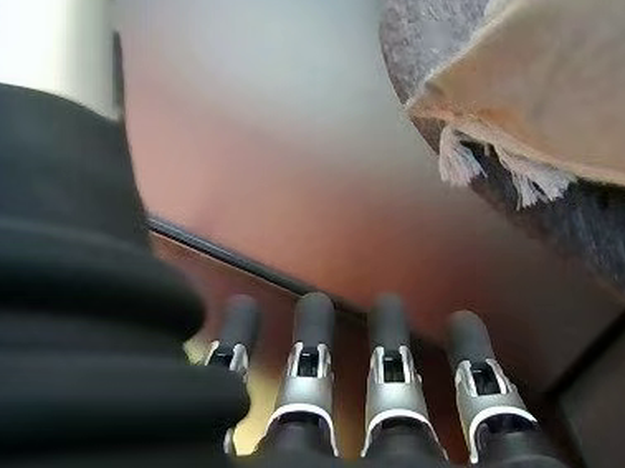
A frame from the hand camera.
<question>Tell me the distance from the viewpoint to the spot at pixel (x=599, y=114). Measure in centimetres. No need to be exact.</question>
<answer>30 cm</answer>
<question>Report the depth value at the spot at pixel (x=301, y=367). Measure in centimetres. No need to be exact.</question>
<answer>14 cm</answer>
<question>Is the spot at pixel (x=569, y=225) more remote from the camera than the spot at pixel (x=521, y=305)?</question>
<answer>No</answer>
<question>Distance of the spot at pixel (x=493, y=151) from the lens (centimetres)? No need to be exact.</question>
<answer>39 cm</answer>
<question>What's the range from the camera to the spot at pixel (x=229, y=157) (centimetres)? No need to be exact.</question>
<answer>93 cm</answer>
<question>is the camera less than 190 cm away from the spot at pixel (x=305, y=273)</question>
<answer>Yes</answer>
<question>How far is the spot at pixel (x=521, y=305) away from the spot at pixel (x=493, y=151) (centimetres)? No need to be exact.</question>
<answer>76 cm</answer>
